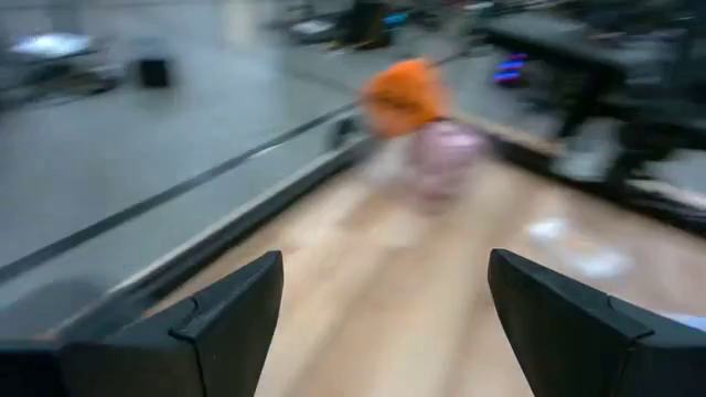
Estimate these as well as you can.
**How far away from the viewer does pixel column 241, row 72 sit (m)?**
3.18 m

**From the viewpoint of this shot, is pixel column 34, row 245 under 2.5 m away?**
yep

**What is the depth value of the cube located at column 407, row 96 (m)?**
0.44 m

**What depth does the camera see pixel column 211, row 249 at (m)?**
0.34 m

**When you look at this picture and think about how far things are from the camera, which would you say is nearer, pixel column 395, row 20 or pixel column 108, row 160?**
pixel column 108, row 160

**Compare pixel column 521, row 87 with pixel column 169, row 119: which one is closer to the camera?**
pixel column 169, row 119

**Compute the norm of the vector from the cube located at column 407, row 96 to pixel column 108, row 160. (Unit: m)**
1.99 m

